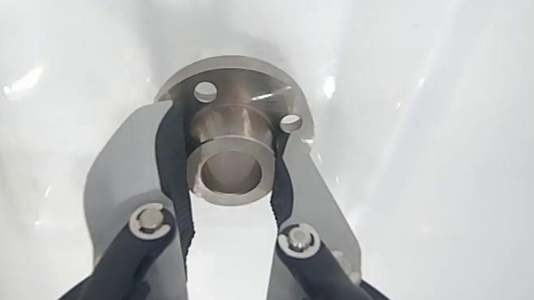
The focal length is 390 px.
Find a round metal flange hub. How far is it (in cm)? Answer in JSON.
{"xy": [242, 104], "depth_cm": 13.0}
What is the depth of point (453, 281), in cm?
25.9
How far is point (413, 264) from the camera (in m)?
0.237
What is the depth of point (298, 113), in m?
0.133
